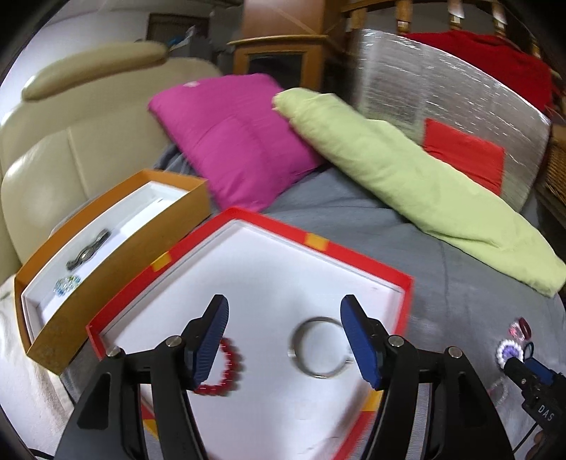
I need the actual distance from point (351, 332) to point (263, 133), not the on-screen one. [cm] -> It's about 37.7cm.
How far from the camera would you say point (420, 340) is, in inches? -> I'd estimate 7.8in.
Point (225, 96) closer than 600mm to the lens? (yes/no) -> yes
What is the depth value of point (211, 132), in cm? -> Point (211, 132) sits about 34.2cm away.
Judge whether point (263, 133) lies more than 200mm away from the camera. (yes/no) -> yes
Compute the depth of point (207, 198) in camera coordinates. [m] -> Close to 0.326m.
